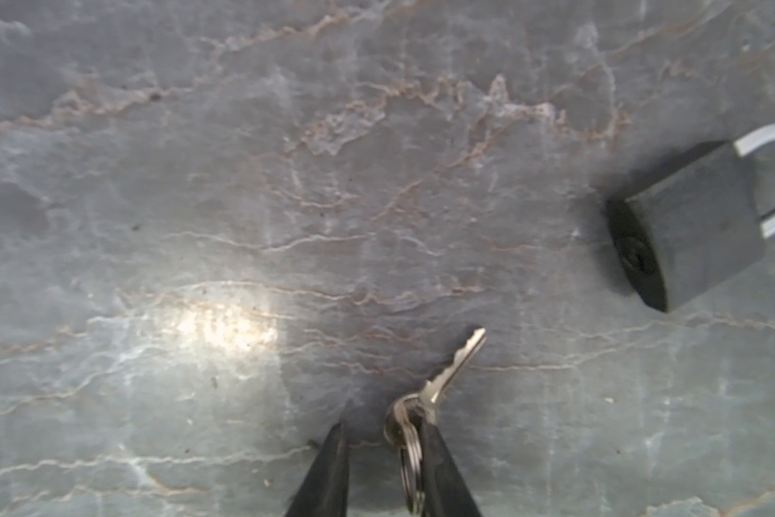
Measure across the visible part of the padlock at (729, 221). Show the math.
Real span ≈ 3.2 cm
Edge pixels: (688, 150), (753, 262)
Apparent span = √((753 - 688)² + (262 - 150)²) = 129 px
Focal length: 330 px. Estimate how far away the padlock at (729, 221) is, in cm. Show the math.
Depth = focal length · real span / apparent span = 330 · 3.2 / 129 = 8.2 cm
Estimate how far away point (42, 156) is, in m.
0.079
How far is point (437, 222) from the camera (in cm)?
8.7
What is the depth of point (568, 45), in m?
0.082
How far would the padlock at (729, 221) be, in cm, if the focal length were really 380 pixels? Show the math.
Depth = focal length · real span / apparent span = 380 · 3.2 / 129 = 9.4 cm
